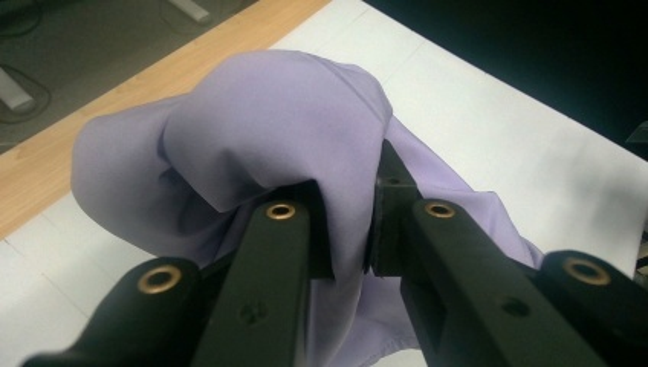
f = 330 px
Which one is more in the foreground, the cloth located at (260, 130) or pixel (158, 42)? The cloth located at (260, 130)
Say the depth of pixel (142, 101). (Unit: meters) 0.387 meters
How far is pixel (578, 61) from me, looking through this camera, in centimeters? 48.1 centimeters
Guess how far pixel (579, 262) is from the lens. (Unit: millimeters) 65 millimeters
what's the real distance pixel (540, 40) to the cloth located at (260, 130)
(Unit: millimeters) 568 millimeters
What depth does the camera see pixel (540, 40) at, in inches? 19.3 inches
